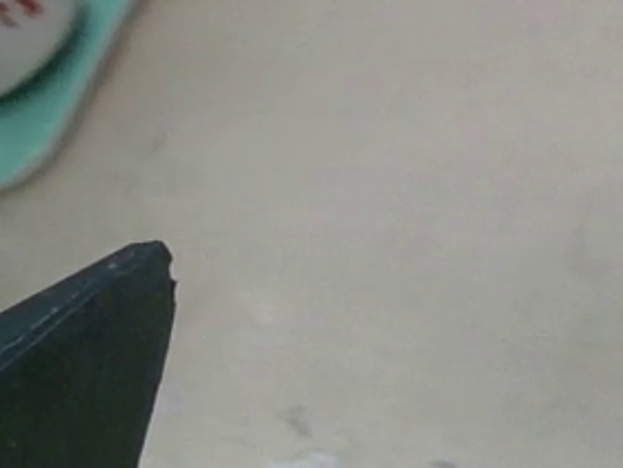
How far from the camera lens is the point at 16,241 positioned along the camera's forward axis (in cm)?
50.8

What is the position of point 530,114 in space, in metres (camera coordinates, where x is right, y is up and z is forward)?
(0.101, 0.054, 0.432)

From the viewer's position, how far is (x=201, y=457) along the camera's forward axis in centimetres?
41.7

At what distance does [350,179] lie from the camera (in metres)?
0.452

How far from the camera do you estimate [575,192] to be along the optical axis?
407mm

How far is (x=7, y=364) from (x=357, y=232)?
339 mm

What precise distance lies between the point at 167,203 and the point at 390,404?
0.158 m

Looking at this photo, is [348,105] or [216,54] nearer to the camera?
[348,105]

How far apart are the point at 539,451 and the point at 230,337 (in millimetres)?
145

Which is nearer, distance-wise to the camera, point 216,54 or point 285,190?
point 285,190

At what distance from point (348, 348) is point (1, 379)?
318 mm

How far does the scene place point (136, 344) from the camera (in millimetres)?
139

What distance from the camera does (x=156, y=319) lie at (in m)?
0.148

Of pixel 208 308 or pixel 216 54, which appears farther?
pixel 216 54

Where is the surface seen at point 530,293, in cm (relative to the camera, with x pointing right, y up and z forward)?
(9.1, -2.4, 39.4)

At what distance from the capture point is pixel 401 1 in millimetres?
491

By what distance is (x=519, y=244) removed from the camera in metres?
0.406

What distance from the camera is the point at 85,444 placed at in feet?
0.400

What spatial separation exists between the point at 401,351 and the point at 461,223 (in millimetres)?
61

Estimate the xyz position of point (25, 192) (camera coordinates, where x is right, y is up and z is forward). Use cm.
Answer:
(-14.4, 2.2, 52.1)

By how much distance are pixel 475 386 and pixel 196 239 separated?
6.09 inches
